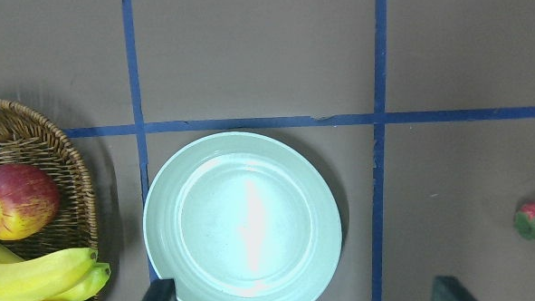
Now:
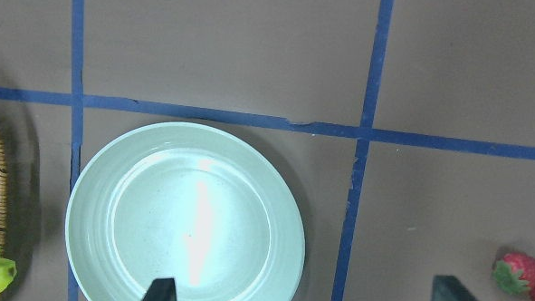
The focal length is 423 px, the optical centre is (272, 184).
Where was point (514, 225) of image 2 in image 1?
[527, 179]
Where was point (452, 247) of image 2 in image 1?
[473, 206]
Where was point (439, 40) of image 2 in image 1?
[431, 29]
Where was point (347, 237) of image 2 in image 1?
[377, 210]
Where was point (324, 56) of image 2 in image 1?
[334, 59]
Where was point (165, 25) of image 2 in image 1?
[201, 57]
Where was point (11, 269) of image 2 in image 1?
[107, 270]
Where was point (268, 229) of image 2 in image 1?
[308, 212]
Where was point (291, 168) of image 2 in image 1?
[321, 157]
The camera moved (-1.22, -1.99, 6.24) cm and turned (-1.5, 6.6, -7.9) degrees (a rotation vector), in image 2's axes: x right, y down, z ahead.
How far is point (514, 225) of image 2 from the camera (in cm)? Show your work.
Match in image 1: (527, 179)
Lens distortion: small
Without the rotation = (527, 179) rotated by (1.5, -6.6, 7.9) degrees = (464, 198)
Parallax in x = 464 - 514 = -50 px
Pixels from centre = 464 - 272 = 192 px
Depth = (focal length * move right - pixels from centre * move ahead) / parallax = (423 * (-1.22) - 192 * 6.24) / (-50) = (-516.06 - 1198.08) / (-50) = -1714.14 / (-50) = 34.3 cm
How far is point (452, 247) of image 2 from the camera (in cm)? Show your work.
Match in image 1: (473, 206)
Lens distortion: small
Without the rotation = (473, 206) rotated by (1.5, -6.6, 7.9) degrees = (412, 217)
Parallax in x = 412 - 452 = -40 px
Pixels from centre = 412 - 272 = 140 px
Depth = (focal length * move right - pixels from centre * move ahead) / parallax = (423 * (-1.22) - 140 * 6.24) / (-40) = (-516.06 - 873.6) / (-40) = -1389.66 / (-40) = 34.7 cm
